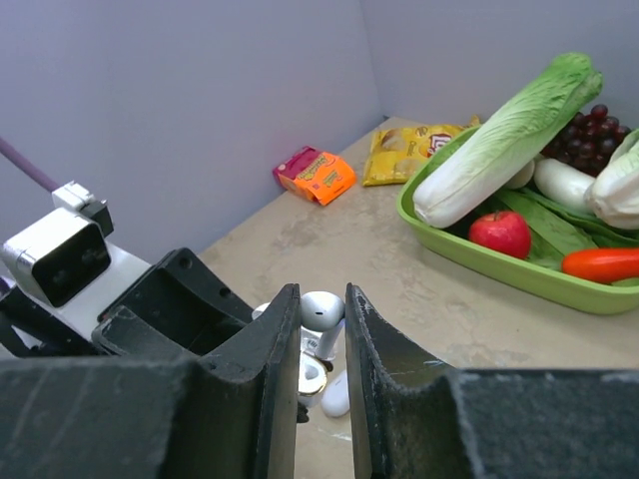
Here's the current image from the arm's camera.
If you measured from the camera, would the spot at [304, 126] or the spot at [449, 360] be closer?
The spot at [449, 360].
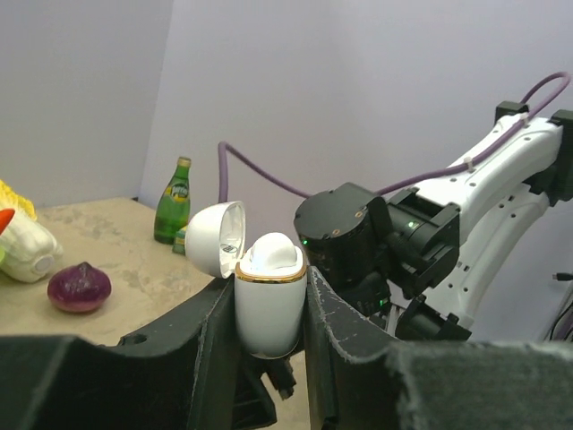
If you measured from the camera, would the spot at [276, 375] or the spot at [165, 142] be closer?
The spot at [276, 375].
